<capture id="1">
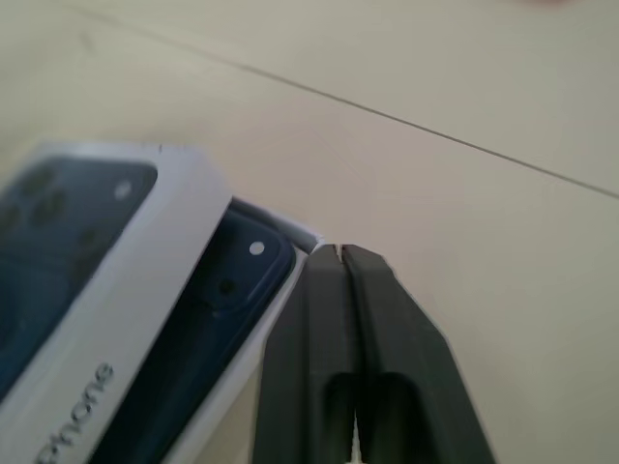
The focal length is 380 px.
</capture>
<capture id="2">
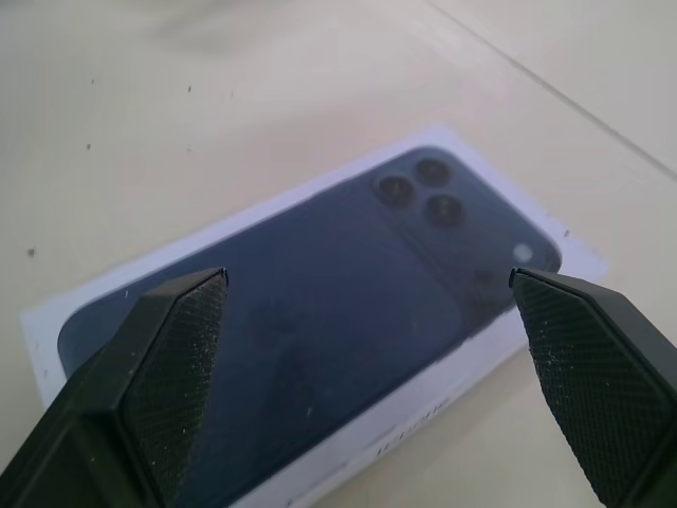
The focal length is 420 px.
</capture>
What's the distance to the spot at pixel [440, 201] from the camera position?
~15.9 centimetres.
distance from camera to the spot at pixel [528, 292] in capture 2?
~9.4 centimetres.
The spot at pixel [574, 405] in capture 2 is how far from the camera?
~7.6 centimetres.
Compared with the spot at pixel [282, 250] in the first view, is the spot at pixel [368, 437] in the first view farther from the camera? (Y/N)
N.
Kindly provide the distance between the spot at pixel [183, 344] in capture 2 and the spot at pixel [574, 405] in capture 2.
~7.2 centimetres.
